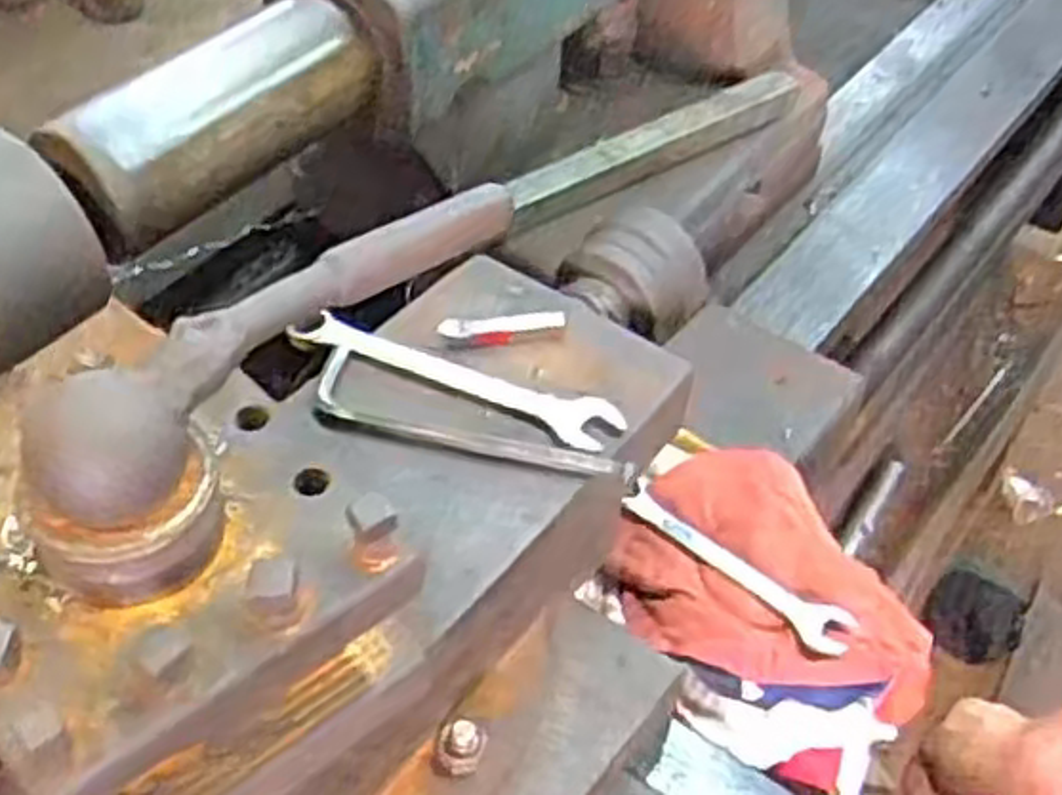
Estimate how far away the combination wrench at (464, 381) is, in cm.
57.1
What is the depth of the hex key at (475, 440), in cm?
54.6
